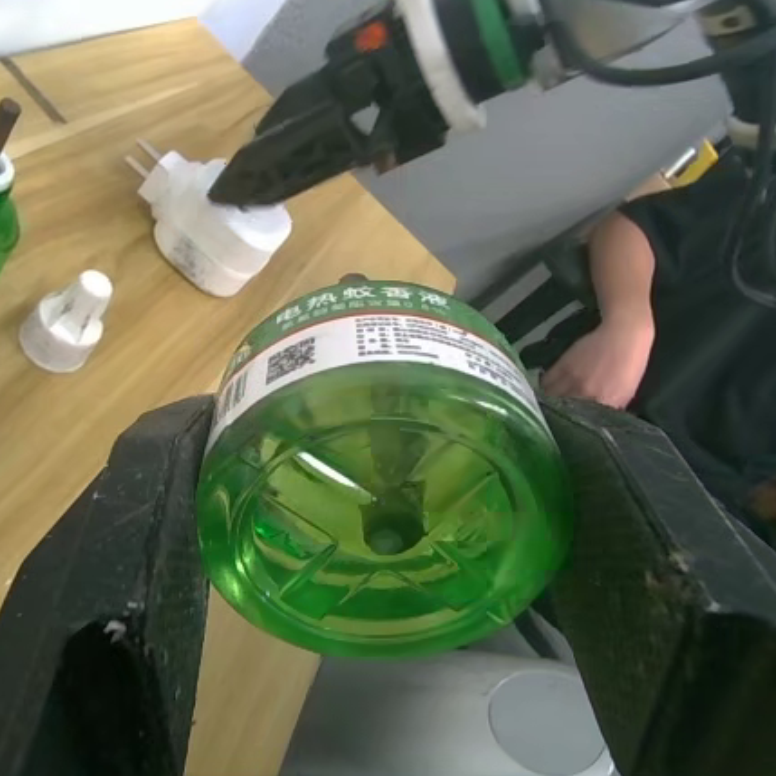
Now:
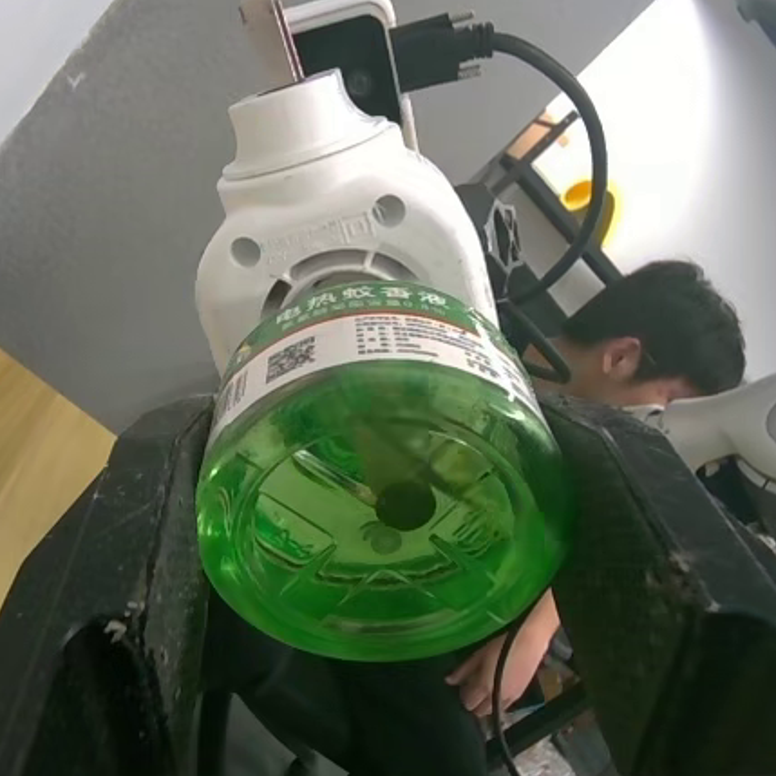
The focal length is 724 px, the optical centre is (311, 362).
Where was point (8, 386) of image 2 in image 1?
hidden
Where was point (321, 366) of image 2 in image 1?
moved
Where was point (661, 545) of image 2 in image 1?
on the gripper
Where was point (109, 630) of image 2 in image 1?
on the gripper
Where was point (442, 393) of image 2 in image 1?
moved
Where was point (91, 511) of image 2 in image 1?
on the gripper
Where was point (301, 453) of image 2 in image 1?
moved
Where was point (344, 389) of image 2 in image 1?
moved
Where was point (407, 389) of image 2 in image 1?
moved
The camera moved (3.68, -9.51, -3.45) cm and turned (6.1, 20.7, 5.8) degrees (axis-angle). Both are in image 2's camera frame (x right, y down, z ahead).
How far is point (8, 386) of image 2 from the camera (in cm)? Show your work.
Match in image 1: hidden, so can't triangulate
Depth ~ 55.7 cm
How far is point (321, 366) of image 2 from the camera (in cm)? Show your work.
Match in image 1: it moved, so can't triangulate
Depth ~ 7.8 cm
